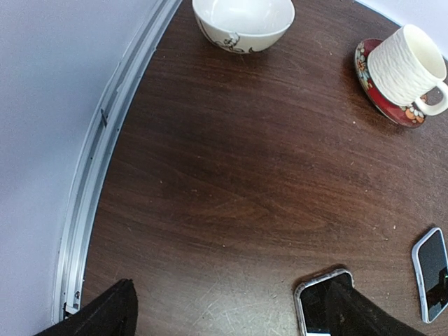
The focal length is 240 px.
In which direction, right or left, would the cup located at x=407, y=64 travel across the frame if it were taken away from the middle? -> Right
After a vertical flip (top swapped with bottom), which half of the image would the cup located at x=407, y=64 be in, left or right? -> Right
